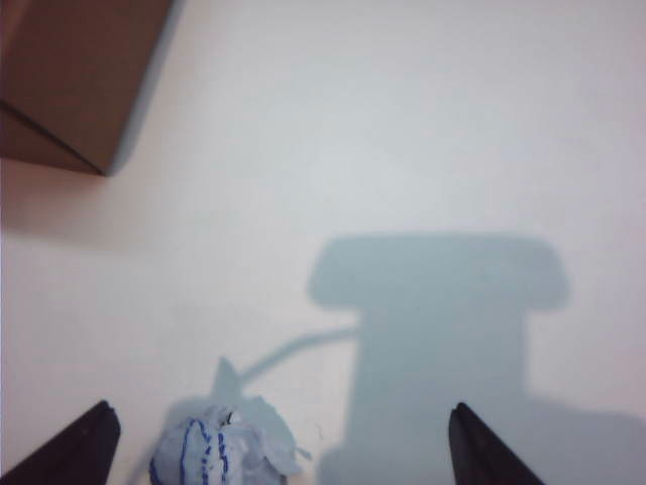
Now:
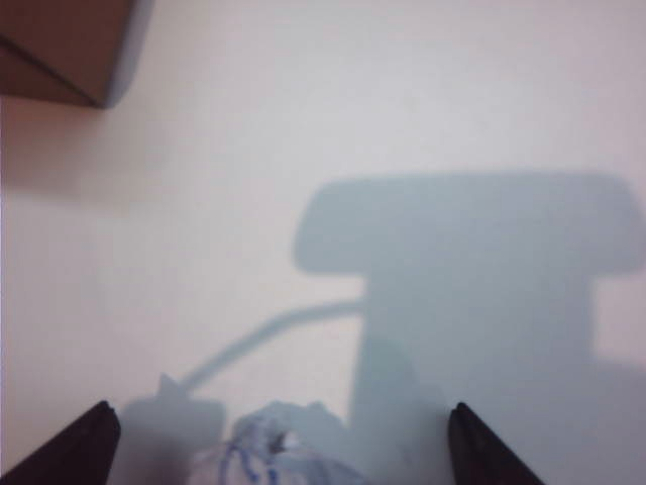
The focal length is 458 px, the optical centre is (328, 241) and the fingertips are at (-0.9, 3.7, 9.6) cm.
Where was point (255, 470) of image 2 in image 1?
[209, 433]
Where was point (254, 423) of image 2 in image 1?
[212, 409]
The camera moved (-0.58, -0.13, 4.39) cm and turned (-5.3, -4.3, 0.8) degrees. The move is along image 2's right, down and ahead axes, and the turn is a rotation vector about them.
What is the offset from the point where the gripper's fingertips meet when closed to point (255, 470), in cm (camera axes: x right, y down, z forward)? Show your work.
In image 1: (209, 433)
Lens distortion: small
With the camera's turn undone = (209, 433) rotated by (5.3, 4.3, -0.8) degrees = (251, 384)
Parallax in y = 384 - 470 = -86 px
Pixels from centre = 384 - 241 = 143 px
Depth = (focal length * move down - pixels from centre * move ahead) / parallax = (458 * (-0.13) - 143 * 4.39) / (-86) = (-59.54 - 627.77) / (-86) = -687.31 / (-86) = 8.0 cm
Right of the camera = (x - centre x) * depth / focal length = (255 - 328) * 8.0 / 458 = -1.3 cm
Down from the camera = (y - centre y) * depth / focal length = (470 - 241) * 8.0 / 458 = 4.0 cm
Offset = (right, down, depth) - fingertips = (-1.3, 4.0, 8.0) - (-0.9, 3.7, 9.6) = (-0.4, 0.3, -1.6) cm
If I closed now, would that point be between the fingertips? yes
